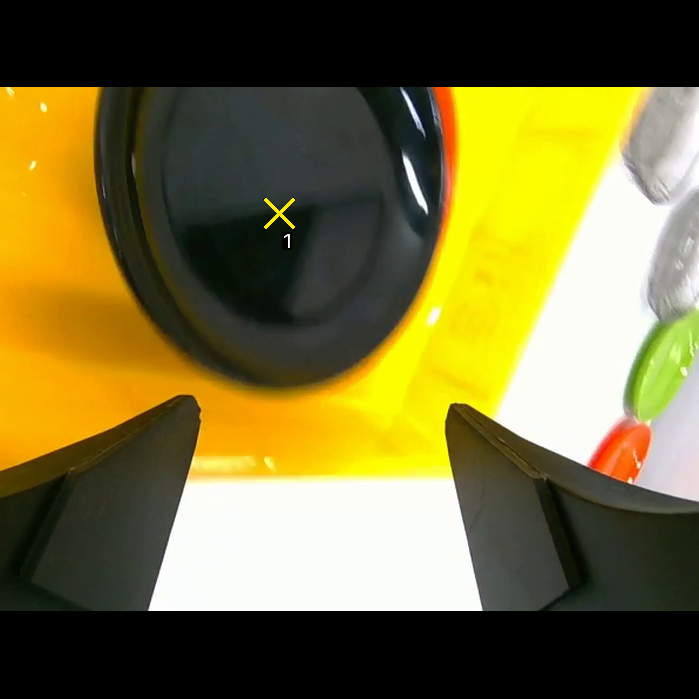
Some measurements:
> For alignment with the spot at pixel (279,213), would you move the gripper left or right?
left
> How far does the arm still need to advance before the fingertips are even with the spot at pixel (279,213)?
5.4 cm
